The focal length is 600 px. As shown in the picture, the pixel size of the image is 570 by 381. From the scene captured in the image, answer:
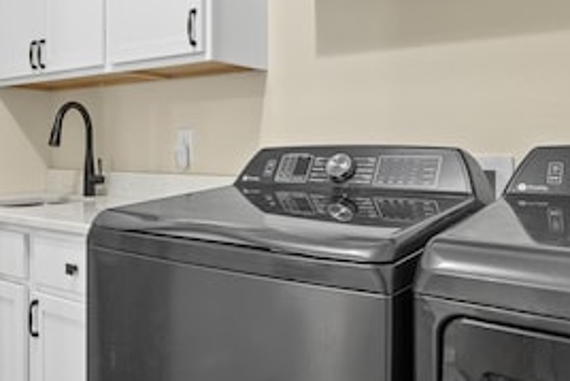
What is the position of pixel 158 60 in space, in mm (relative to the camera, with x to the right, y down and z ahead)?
(-416, -422, 1895)

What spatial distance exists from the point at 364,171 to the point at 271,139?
0.60 metres

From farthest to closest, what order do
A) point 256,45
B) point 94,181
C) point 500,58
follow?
point 94,181
point 256,45
point 500,58

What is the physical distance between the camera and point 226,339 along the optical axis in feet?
3.36

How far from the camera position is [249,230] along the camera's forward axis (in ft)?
3.36

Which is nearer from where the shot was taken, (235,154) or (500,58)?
(500,58)

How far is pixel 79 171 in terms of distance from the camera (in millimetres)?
2641

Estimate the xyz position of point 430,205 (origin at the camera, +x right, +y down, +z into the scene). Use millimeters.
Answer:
(294, 28, 1295)

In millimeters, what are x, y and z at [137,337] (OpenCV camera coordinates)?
(-286, 278, 1134)

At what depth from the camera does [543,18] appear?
1597 millimetres

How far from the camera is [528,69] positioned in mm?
1619

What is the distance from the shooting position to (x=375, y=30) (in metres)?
1.83

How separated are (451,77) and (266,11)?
0.67 m

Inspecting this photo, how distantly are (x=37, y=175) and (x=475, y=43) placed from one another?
1975 mm

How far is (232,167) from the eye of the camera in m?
2.15

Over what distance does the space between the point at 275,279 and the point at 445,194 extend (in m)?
0.56

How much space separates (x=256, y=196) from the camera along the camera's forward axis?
143cm

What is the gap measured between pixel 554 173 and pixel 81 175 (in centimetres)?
196

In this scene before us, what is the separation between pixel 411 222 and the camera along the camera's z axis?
1.08 meters

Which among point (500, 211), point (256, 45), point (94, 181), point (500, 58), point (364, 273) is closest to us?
point (364, 273)

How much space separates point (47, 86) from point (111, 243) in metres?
1.69

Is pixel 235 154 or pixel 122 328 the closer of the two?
pixel 122 328

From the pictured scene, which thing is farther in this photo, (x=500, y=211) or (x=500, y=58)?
(x=500, y=58)
